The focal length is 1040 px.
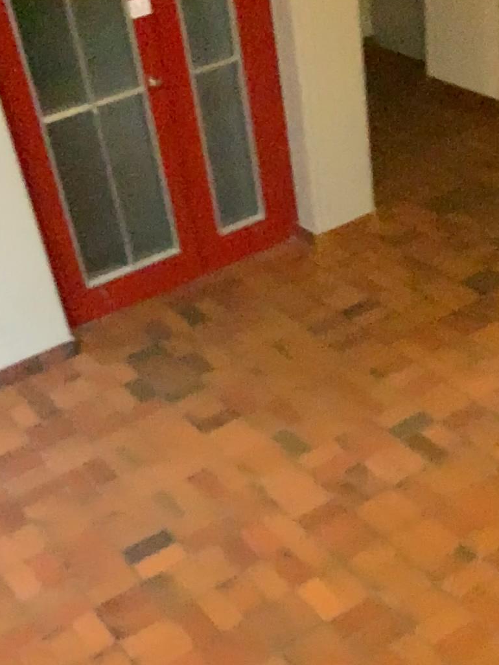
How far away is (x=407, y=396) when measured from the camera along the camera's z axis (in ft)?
15.0

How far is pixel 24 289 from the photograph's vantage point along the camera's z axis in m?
5.01

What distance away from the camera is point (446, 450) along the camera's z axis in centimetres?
421

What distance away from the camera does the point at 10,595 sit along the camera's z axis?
389cm

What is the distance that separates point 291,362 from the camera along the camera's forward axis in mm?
4930

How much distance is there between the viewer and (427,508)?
3.94 metres

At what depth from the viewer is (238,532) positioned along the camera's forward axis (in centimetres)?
400

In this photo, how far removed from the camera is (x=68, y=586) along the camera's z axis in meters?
3.89
